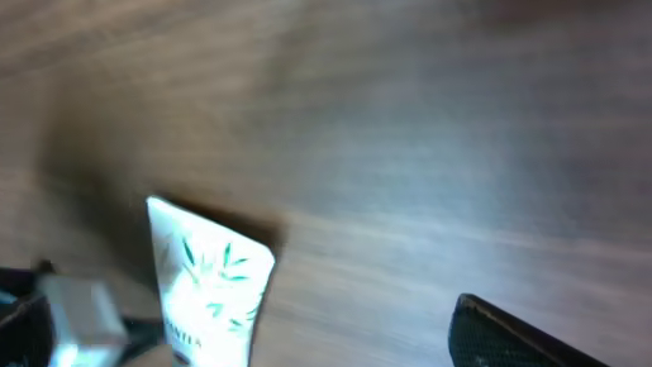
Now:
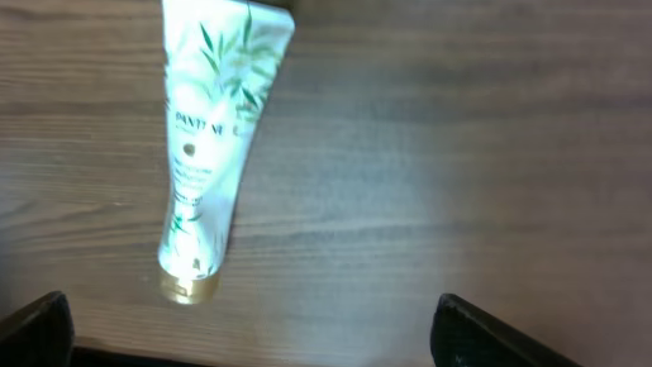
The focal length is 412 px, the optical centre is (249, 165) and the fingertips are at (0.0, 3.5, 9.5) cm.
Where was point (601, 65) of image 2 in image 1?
out of view
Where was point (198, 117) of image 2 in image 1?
[187, 332]
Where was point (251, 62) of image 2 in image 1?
[231, 288]
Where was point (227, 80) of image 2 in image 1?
[209, 302]
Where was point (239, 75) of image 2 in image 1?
[221, 299]
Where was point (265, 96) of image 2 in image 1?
[252, 316]
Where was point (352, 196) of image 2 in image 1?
out of view
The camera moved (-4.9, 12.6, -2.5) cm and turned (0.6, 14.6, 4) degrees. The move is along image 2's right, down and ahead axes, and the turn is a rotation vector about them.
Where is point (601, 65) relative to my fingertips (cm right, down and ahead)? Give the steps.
Match in image 1: out of view, so can't triangulate
Estimated depth ≈ 21.0 cm
Right of the camera ≈ 18.2 cm
Down from the camera ≈ -5.2 cm
From the fingertips = (right, down, depth) - fingertips = (18.2, -5.2, 21.0) - (0.0, 3.5, 9.5) = (18.2, -8.7, 11.5) cm
Between the fingers? no
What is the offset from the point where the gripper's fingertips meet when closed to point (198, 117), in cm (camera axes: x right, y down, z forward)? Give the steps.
Match in image 1: (187, 332)
Lens distortion: small
Corrected for the turn = (187, 332) rotated by (-0.6, -14.6, -4) degrees = (86, 357)
Shift in y = 357 - 117 = 240 px
Pixels from centre = 357 - 165 = 192 px
Depth = (focal length · move down - pixels from centre · move ahead) / shift = (412 · 12.6 - 192 · (-2.5)) / 240 = (5191.2 - (-480)) / 240 = 5671.2 / 240 = 23.6 cm
Right of the camera = (x - centre x) · depth / focal length = (198 - 249) · 23.6 / 412 = -2.9 cm
Down from the camera = (y - centre y) · depth / focal length = (117 - 165) · 23.6 / 412 = -2.7 cm
From the fingertips = (right, down, depth) - fingertips = (-2.9, -2.7, 23.6) - (0.0, 3.5, 9.5) = (-2.9, -6.2, 14.1) cm
Between the fingers? no
